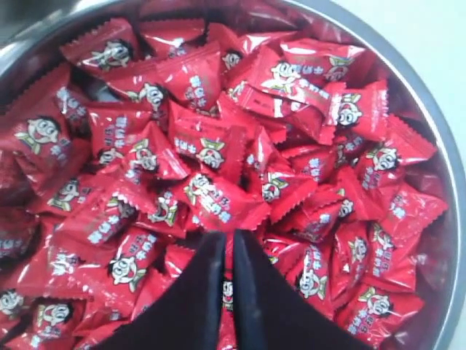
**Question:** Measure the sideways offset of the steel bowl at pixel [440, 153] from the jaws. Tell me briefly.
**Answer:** Should be 0.095 meters right.

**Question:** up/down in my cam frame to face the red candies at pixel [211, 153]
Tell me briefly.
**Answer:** Needs to go up.

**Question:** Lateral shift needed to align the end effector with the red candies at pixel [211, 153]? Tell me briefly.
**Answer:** 0.008 meters left or so.

